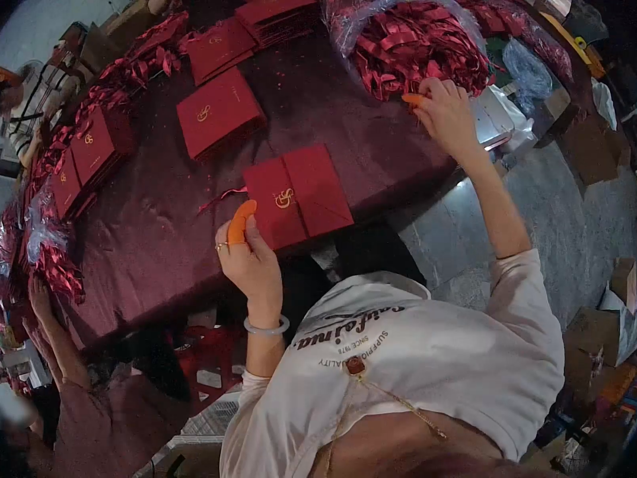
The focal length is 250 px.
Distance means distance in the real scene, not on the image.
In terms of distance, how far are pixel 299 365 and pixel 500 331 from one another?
0.23 meters

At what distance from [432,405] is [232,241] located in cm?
26.3

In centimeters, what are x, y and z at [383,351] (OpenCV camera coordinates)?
(7.1, 12.1, 23.8)

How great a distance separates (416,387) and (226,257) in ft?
0.80

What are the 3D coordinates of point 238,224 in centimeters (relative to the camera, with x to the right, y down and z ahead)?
(-9.2, -1.7, 27.1)

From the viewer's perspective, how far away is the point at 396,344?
0.771ft

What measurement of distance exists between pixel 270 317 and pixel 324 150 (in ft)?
0.88

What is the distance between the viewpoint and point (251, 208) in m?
0.28

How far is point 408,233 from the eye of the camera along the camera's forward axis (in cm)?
111.5

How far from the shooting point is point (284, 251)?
2.797 ft

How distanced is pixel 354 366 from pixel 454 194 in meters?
1.15

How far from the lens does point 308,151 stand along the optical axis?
37.7cm

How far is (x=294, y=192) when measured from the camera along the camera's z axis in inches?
14.49

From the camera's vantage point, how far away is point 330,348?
0.865ft

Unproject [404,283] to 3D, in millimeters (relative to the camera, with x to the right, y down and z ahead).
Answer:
(187, 96, 501)

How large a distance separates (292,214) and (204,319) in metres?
0.86

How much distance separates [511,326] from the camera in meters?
0.19

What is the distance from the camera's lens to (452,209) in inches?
42.97
